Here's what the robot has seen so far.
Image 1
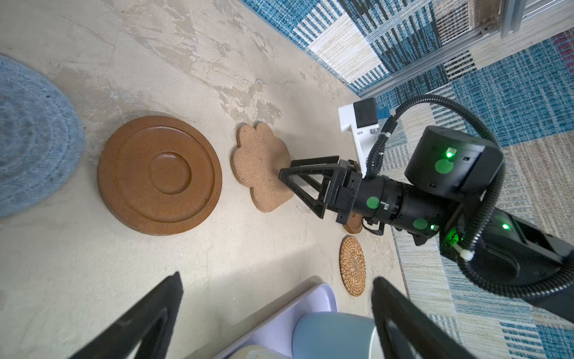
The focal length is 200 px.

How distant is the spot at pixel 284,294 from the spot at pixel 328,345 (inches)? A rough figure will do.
3 inches.
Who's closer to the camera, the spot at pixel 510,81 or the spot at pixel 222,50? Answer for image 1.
The spot at pixel 222,50.
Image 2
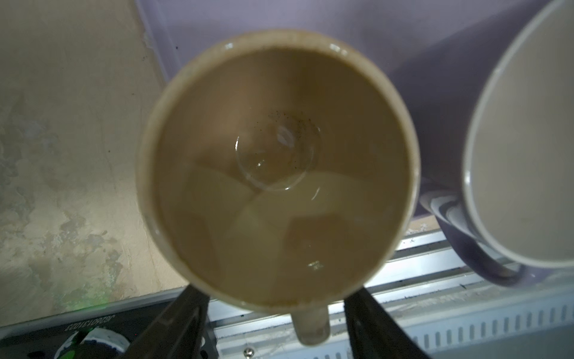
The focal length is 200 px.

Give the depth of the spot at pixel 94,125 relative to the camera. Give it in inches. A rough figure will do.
6 inches.
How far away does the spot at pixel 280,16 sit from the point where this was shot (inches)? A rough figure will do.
5 inches.
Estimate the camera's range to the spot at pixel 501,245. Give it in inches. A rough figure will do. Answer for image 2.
3 inches.
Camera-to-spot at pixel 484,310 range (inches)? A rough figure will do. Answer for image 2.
7 inches.
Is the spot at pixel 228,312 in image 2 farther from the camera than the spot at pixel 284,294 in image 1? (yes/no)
No.
